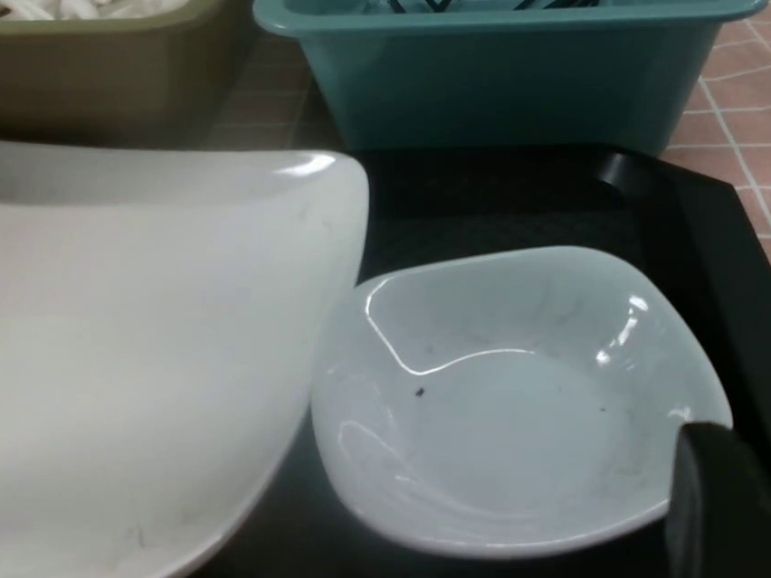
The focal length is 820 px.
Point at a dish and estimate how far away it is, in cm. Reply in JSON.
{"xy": [517, 375], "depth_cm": 31.1}
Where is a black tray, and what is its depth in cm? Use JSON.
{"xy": [472, 201], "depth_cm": 40.4}
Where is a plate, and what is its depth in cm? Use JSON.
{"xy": [118, 280], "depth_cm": 36.0}
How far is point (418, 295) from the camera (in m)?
0.31
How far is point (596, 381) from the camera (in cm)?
30.4
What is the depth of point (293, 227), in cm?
38.1
